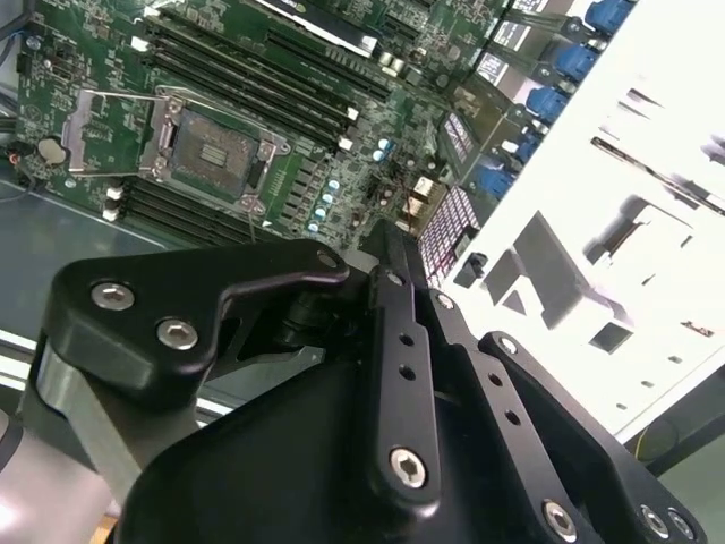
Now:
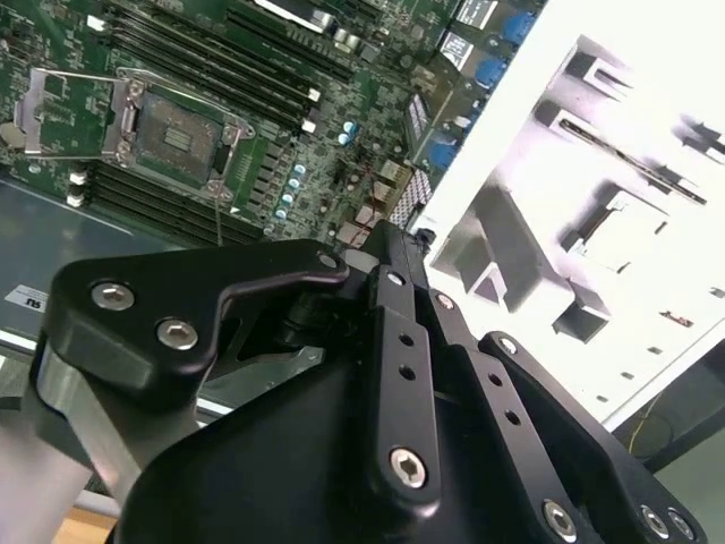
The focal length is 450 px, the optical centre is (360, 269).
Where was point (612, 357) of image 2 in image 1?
[635, 367]
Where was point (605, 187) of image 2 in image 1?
[632, 202]
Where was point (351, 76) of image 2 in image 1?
[388, 95]
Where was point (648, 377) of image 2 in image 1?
[668, 386]
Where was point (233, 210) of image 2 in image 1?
[266, 223]
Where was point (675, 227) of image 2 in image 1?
[701, 240]
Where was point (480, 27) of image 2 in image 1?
[516, 48]
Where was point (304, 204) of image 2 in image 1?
[335, 218]
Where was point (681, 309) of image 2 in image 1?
[702, 320]
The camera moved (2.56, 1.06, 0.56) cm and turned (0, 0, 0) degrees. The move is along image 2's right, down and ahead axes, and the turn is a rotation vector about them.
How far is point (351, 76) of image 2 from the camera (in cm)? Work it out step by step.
Match in image 1: (388, 95)
Lens distortion: small
Without the rotation = (388, 95) rotated by (0, 0, 0) degrees = (388, 95)
Shift in x = 388 - 351 = 37 px
Pixels from centre = 388 - 360 = 28 px
Depth = (focal length * move right - pixels from centre * move ahead) / shift = (450 * 2.56 - 28 * 0.56) / 37 = (1152 - 15.68) / 37 = 1136.32 / 37 = 30.7 cm
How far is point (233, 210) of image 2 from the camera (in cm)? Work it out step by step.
Match in image 1: (266, 223)
Lens distortion: small
Without the rotation = (266, 223) rotated by (0, 0, 0) degrees = (266, 223)
Shift in x = 266 - 233 = 33 px
Pixels from centre = 266 - 360 = -94 px
Depth = (focal length * move right - pixels from centre * move ahead) / shift = (450 * 2.56 - (-94) * 0.56) / 33 = (1152 - (-52.64)) / 33 = 1204.64 / 33 = 36.5 cm
